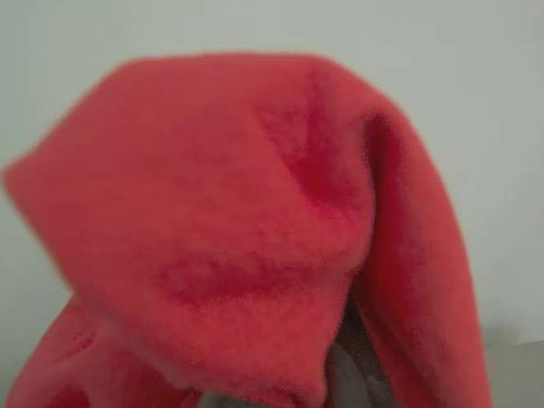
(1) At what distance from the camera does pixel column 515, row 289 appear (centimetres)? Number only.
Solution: 55
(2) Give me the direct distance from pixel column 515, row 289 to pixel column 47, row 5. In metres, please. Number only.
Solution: 0.63
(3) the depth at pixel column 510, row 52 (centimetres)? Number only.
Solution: 35
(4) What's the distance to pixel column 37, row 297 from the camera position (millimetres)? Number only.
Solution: 339
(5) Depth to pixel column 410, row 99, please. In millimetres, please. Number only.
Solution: 349
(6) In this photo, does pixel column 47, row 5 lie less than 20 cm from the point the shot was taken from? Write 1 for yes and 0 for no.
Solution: 0
